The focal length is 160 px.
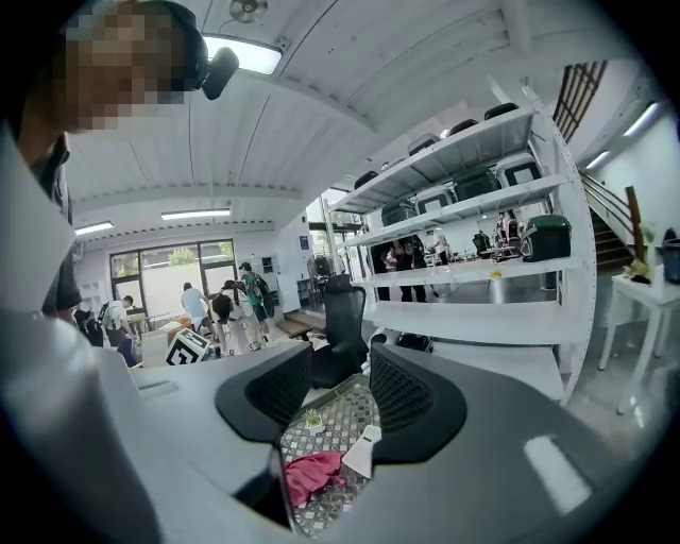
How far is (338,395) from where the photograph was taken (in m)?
0.610

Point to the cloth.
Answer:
[313,473]

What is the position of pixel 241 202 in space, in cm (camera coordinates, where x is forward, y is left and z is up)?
(289.9, 206.3, 131.7)

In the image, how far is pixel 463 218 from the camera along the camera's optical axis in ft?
3.872

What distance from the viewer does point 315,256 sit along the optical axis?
5.241 metres

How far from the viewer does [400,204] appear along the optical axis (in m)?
1.235

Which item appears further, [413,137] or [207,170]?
[413,137]

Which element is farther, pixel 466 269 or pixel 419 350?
pixel 419 350

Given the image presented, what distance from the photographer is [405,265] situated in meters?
2.393

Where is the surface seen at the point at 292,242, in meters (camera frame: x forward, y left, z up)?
(4.860, 1.505, 0.716)

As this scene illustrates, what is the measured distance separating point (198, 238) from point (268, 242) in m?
1.955

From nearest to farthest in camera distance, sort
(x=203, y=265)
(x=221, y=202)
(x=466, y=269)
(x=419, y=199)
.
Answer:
(x=466, y=269) < (x=419, y=199) < (x=221, y=202) < (x=203, y=265)

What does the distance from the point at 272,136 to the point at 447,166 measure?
1911 millimetres

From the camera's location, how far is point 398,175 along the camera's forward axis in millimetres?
1149

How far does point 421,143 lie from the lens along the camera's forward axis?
1.001 meters

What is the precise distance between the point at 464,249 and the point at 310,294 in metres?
5.521

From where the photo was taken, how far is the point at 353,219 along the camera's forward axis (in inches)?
263.94

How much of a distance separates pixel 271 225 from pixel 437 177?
4406 millimetres

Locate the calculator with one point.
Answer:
[361,452]
